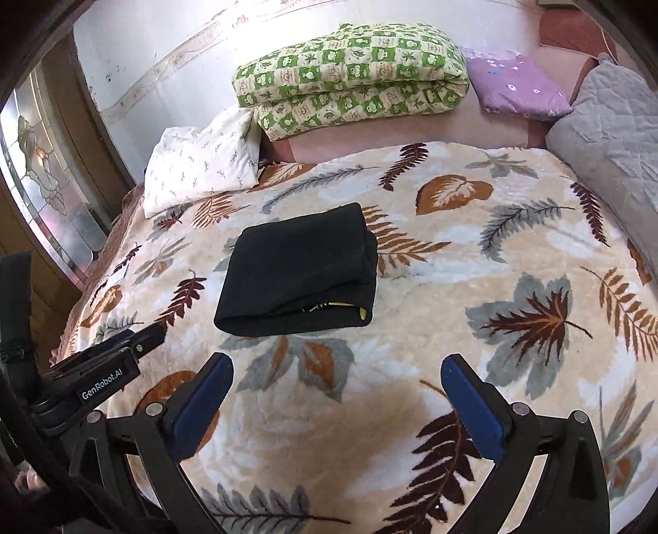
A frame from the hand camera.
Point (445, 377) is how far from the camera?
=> I'd estimate 10.4 centimeters.
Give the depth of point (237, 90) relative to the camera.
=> It's roughly 38.0 centimeters from the lens.
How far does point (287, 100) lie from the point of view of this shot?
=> Roughly 44.7 centimeters.
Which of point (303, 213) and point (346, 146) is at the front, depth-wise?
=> Pretty sure it's point (303, 213).
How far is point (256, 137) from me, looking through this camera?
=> About 55.2 centimeters.
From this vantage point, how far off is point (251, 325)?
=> Depth: 25.5 centimeters.
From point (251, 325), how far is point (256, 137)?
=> Roughly 52.7 centimeters.
